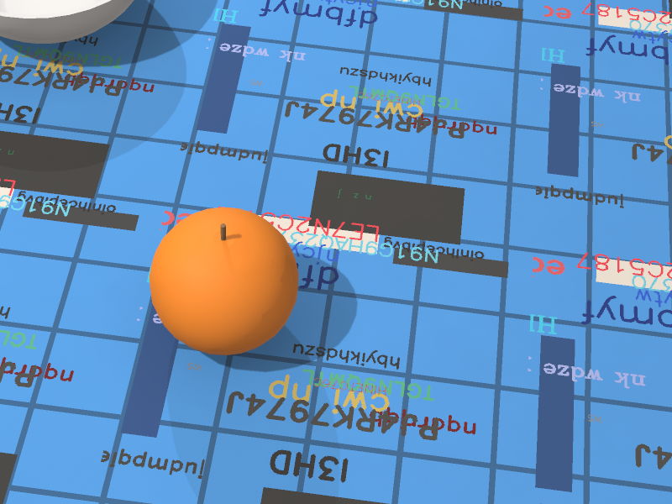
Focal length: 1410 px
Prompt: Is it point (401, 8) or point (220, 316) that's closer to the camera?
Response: point (220, 316)

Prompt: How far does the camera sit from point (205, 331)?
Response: about 26.6 inches

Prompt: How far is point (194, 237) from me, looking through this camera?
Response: about 26.7 inches

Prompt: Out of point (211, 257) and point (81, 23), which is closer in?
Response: point (211, 257)

